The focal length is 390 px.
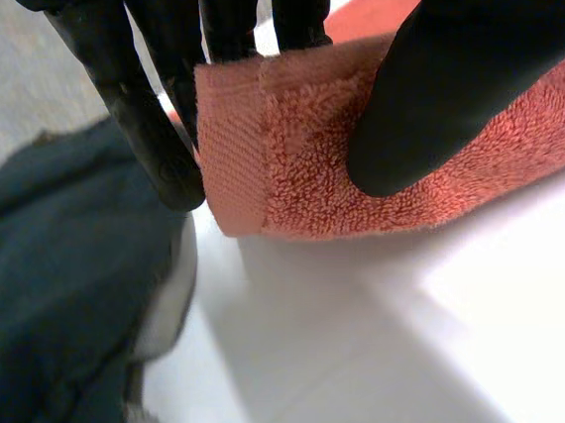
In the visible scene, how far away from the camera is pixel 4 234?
0.671 ft

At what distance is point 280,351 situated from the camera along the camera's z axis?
0.612 ft

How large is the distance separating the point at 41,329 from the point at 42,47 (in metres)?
0.487

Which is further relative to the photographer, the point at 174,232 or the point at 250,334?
the point at 174,232

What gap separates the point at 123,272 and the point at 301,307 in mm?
90

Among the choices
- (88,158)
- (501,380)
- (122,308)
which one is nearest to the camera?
(501,380)

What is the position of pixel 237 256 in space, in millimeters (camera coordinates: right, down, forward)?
(-27, 27, 233)

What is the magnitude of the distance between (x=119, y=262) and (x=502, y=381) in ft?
0.590

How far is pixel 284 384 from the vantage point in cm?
17.6

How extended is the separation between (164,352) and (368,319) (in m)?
0.103

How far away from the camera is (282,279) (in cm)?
21.2

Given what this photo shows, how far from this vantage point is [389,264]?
19.8 centimetres

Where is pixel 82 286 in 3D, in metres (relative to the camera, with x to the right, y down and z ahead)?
(-0.092, 0.035, 0.180)

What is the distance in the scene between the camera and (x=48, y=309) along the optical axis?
0.551 feet

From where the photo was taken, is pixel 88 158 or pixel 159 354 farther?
pixel 88 158

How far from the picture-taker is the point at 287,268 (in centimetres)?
21.5

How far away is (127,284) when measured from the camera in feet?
0.624

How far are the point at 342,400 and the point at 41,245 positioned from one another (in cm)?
16.5

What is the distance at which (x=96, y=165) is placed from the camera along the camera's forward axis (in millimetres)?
250

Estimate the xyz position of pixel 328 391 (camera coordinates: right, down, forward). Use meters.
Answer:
(0.020, 0.078, 0.170)

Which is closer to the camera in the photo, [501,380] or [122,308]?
[501,380]

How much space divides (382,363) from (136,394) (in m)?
0.118

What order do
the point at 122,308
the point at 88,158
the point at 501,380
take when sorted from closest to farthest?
the point at 501,380 < the point at 122,308 < the point at 88,158
